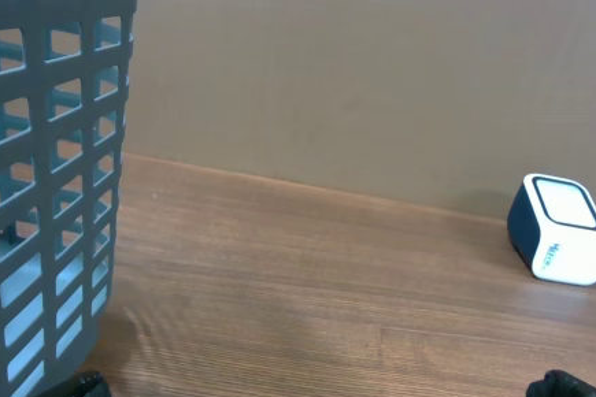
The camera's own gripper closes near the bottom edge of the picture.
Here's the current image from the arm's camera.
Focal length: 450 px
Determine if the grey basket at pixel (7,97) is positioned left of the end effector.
Yes.
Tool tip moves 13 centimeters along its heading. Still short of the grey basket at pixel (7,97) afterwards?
No.
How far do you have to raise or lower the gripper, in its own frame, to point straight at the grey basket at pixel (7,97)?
Up: 4.9 centimeters.
